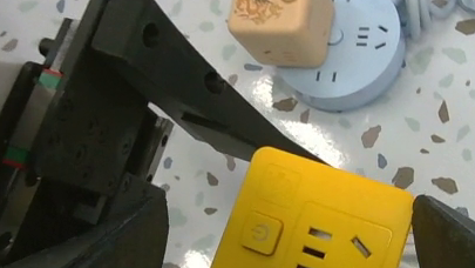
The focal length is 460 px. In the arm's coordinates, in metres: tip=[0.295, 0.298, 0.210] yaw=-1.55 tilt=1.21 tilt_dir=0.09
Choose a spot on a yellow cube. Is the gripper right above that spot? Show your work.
Yellow cube: pixel (305, 265)
Where the gripper would land: (292, 211)
Error right in the image ≈ 0.005 m
Error up in the image ≈ -0.017 m
Image right, in the arm's axes = (cos(yaw), sin(yaw)) = (cos(-1.55), sin(-1.55)) = (0.021, -1.000)
Image up, in the arm's axes = (-sin(yaw), cos(yaw)) = (1.000, 0.021)
Move = error right × image right + error up × image up = 0.005 × (0.021, -1.000) + (-0.017) × (1.000, 0.021) = (-0.017, -0.005) m
Goal = tip + move = (0.295, 0.298) + (-0.017, -0.005) = (0.278, 0.293) m
Length of the move = √((-0.017)² + (-0.005)²) = 0.018 m
Lined up (within 0.02 m)? 0.018 < 0.02, so yes
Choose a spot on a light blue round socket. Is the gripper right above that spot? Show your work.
Light blue round socket: pixel (360, 68)
Where the gripper would land: (292, 211)
Error right in the image ≈ 0.025 m
Error up in the image ≈ 0.136 m
Image right, in the arm's axes = (cos(yaw), sin(yaw)) = (cos(-1.55), sin(-1.55)) = (0.021, -1.000)
Image up, in the arm's axes = (-sin(yaw), cos(yaw)) = (1.000, 0.021)
Move = error right × image right + error up × image up = 0.025 × (0.021, -1.000) + 0.136 × (1.000, 0.021) = (0.137, -0.022) m
Goal = tip + move = (0.295, 0.298) + (0.137, -0.022) = (0.432, 0.276) m
Length of the move = √(0.137² + (-0.022)²) = 0.139 m
Lined up (within 0.02 m)? 0.139 ≥ 0.02, so no
